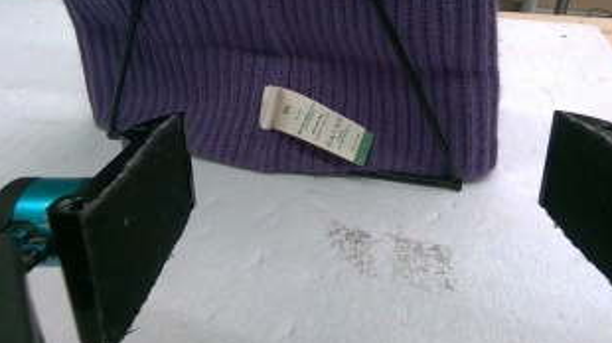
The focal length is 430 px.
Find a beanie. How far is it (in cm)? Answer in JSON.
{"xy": [279, 8], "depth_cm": 19.1}
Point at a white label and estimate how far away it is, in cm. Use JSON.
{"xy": [314, 123], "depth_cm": 20.3}
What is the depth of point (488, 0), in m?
0.159
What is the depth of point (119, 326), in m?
0.069
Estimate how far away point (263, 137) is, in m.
0.212
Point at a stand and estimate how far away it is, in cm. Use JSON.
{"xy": [387, 30], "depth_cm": 17.1}
